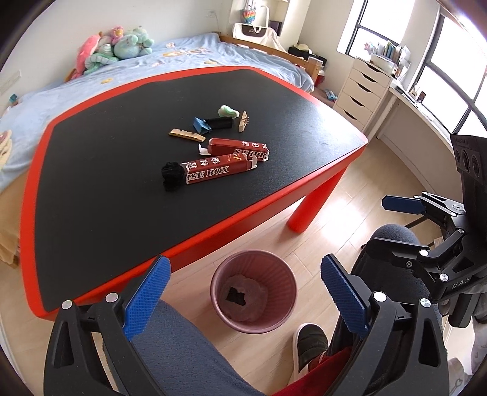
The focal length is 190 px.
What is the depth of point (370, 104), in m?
1.057
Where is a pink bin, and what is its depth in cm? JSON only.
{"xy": [275, 324], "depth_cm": 35.8}
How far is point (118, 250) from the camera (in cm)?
15.1
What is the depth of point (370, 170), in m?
1.135
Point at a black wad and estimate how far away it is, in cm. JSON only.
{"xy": [173, 175], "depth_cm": 19.5}
